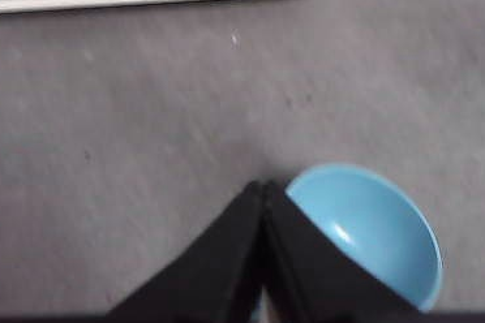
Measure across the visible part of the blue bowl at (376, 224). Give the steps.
Physical span ≈ 11.8 cm
Edge pixels: (309, 169), (441, 279)
Span in the image = √((441 − 309)² + (279 − 169)²) = 172 px
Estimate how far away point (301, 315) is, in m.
0.08
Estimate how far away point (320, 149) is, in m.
0.53
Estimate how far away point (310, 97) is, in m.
0.56
